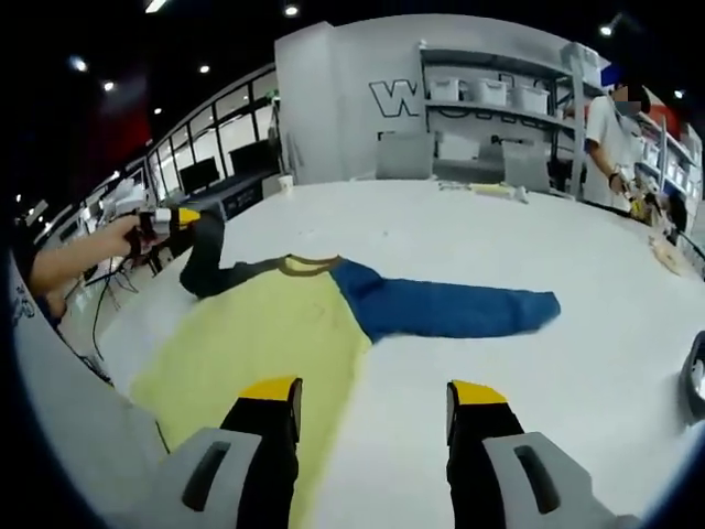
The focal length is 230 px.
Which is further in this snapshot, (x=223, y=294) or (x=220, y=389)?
(x=223, y=294)

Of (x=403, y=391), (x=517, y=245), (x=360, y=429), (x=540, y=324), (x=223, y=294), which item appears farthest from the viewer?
(x=517, y=245)

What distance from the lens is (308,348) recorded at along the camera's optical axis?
9.27 inches

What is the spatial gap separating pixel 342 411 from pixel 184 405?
0.192 meters

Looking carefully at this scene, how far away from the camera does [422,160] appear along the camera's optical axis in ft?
2.470

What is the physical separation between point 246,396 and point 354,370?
14.5 centimetres

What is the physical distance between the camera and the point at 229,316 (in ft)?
0.902

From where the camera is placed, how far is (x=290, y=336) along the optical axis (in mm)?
248

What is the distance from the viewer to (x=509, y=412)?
0.065 meters

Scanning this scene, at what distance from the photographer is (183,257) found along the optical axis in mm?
416

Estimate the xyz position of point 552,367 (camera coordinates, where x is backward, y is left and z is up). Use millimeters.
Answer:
(-182, -211, -104)

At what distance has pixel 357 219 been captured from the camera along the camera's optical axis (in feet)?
1.439

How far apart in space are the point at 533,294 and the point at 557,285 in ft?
0.210

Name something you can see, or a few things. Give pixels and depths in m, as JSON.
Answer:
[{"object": "white tabletop", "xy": [551, 243], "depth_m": 0.346}, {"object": "long-sleeved garment", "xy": [264, 331], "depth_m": 0.256}]

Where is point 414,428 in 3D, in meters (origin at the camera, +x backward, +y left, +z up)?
(-0.169, -0.044, -0.134)

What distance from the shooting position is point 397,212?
0.451m

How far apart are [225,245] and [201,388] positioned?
0.316 metres

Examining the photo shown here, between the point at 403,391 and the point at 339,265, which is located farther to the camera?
the point at 339,265
